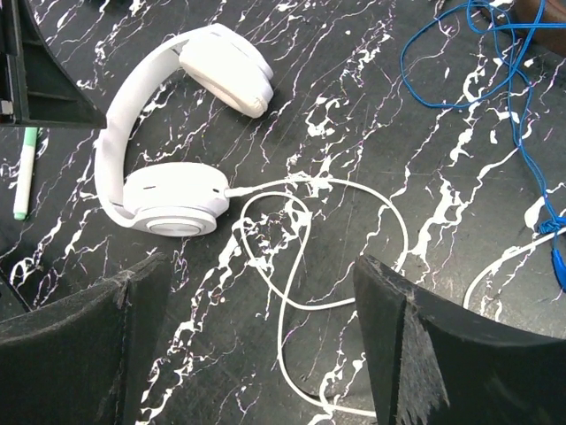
sensor-to-spot at (314, 406) distance = 11.1 inches
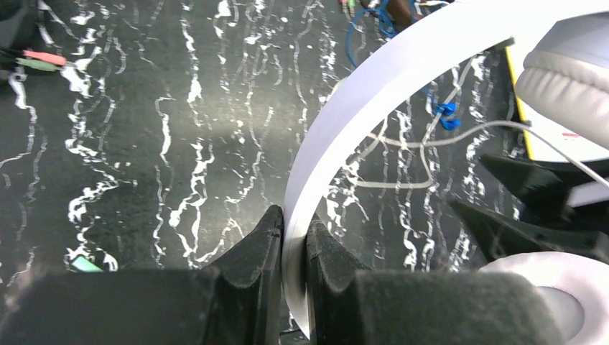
sensor-to-spot at (263, 114) distance = 16.5 inches
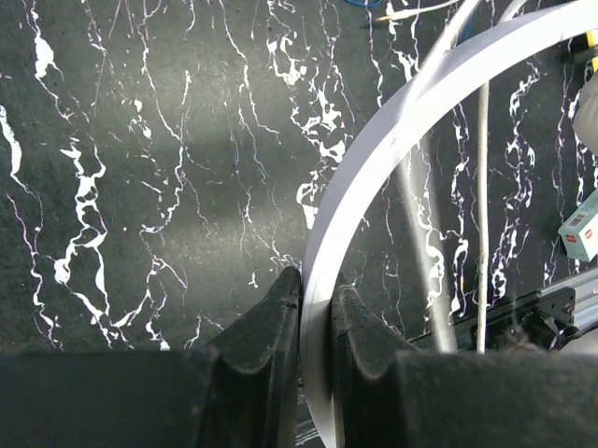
sensor-to-spot at (200, 379) distance = 1.3 inches
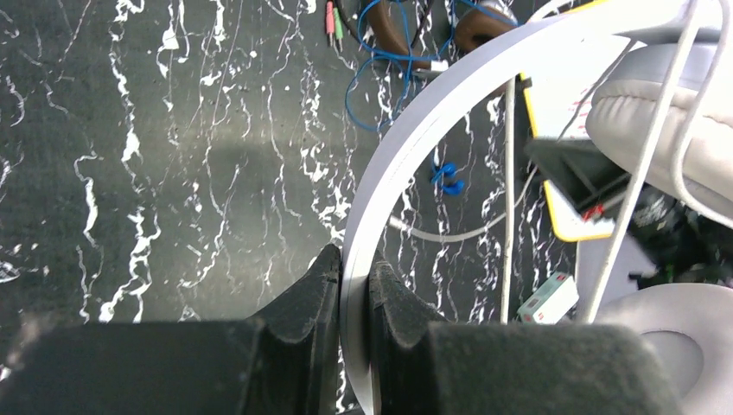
sensor-to-spot at (231, 230) distance = 16.0 inches
